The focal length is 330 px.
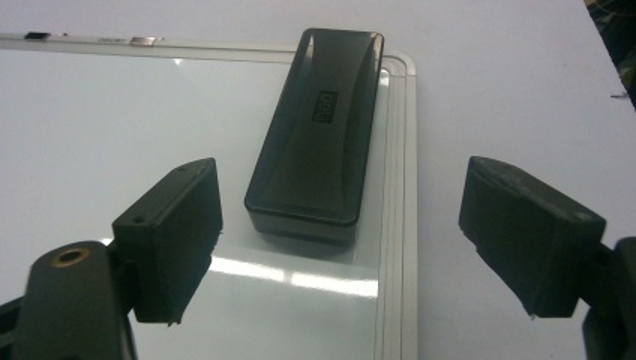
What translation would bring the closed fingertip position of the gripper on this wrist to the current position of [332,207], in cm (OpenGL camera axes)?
(-0.3, -0.5, -2.6)

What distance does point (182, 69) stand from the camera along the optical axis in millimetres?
233

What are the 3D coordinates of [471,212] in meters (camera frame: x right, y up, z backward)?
(0.044, -0.009, -0.092)

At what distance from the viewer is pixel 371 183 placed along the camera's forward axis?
0.177 meters

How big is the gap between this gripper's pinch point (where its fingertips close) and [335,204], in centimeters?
2.7

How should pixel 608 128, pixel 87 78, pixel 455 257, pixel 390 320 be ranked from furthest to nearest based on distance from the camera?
pixel 87 78
pixel 608 128
pixel 455 257
pixel 390 320

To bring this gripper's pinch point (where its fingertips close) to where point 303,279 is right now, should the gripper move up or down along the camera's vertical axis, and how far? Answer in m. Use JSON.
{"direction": "down", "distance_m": 0.041}

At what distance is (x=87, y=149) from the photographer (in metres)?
0.202

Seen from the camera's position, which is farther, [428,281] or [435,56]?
[435,56]

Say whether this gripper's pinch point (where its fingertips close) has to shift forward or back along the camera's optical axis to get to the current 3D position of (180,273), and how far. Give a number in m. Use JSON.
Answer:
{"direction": "back", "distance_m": 0.038}

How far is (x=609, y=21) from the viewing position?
3.534ft

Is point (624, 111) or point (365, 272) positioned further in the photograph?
point (624, 111)

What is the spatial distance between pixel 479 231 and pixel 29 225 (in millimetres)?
221

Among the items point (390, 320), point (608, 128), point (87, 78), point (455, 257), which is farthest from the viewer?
point (87, 78)

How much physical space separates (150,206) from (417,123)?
6.86 inches

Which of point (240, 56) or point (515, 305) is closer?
point (515, 305)

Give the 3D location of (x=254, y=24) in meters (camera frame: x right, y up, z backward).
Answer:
(-0.053, 0.129, -0.271)

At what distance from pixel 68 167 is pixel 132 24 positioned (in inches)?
6.02

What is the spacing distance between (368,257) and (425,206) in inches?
1.78

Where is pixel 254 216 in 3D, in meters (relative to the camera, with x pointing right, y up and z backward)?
(-0.028, -0.016, -0.145)

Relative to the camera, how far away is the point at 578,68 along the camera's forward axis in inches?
8.96

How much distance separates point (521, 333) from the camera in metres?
0.143

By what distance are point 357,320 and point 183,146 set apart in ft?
0.463

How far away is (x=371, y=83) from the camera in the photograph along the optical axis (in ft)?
0.570

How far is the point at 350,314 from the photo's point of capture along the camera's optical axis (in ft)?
0.478

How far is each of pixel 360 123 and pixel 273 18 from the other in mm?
168

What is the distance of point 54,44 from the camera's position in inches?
10.01
